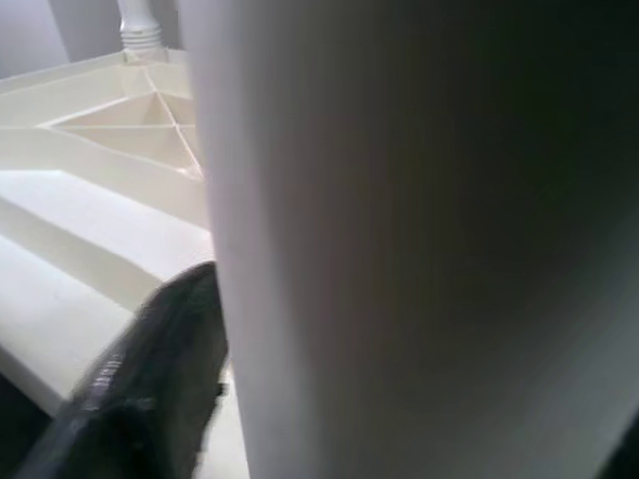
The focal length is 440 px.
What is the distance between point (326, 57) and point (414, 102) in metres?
0.011

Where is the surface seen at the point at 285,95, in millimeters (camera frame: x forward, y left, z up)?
(51, 4, 17)

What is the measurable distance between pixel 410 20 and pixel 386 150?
0.54 inches

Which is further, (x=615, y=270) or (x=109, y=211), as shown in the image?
(x=109, y=211)

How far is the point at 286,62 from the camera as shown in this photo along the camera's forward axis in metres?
0.049

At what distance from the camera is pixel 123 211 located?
25.3cm

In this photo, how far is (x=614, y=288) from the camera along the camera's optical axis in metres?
0.056

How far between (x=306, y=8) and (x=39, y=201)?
27.9 cm

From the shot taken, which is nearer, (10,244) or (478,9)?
(478,9)

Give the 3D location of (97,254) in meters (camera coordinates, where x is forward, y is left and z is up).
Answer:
(0.221, 0.114, -0.007)

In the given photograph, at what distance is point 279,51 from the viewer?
0.160ft

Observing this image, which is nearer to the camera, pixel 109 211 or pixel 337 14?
pixel 337 14

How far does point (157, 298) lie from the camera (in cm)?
7.3

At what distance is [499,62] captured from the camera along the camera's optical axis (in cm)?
4.5

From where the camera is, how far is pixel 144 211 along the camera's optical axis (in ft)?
0.823

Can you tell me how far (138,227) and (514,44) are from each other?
0.229 meters

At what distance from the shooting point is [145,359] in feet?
0.202

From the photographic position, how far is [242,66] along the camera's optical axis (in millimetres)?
51

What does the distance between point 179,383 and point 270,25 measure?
50mm

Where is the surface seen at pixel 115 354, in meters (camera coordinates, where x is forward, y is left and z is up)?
(0.061, 0.029, -0.016)
